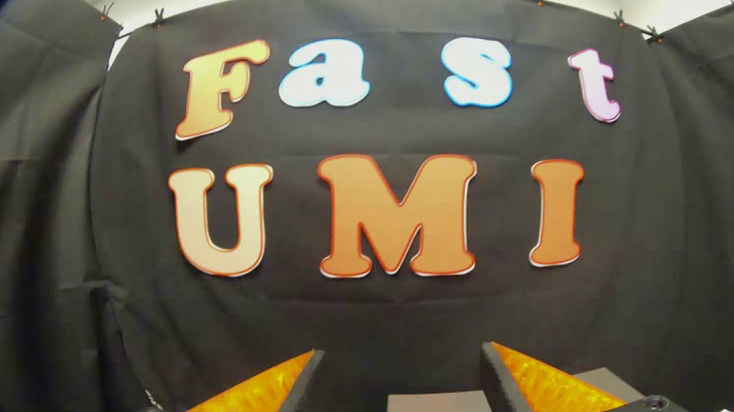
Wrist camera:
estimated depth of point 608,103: 26 inches
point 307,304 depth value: 28 inches
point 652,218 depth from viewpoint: 25 inches
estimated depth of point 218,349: 28 inches
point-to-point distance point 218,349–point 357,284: 18 inches
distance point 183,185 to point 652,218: 50 inches
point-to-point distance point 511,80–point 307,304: 31 inches
